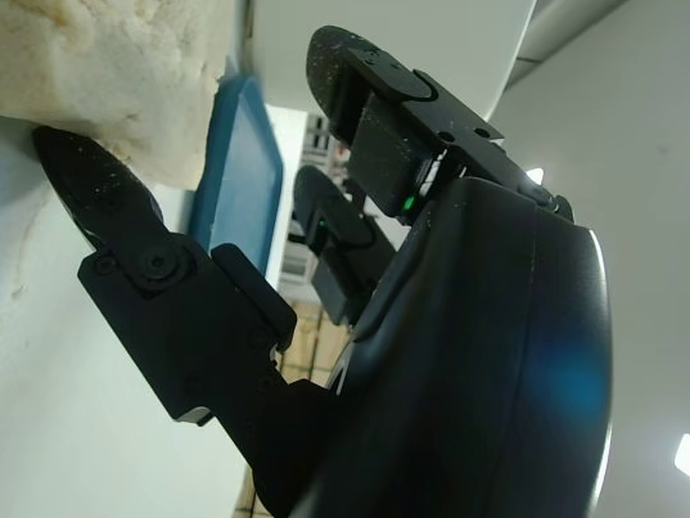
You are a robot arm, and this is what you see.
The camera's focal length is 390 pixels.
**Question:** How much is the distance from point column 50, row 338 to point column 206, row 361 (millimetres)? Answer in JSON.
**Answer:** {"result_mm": 76}

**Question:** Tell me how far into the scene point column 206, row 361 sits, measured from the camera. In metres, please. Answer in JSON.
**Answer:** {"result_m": 0.069}

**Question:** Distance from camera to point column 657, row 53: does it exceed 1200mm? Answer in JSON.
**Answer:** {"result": true}

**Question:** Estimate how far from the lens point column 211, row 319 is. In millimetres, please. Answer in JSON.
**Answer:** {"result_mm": 73}

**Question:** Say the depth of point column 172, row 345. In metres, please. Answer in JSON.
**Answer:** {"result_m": 0.069}

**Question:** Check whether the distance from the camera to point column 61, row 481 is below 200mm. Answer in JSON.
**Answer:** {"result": true}

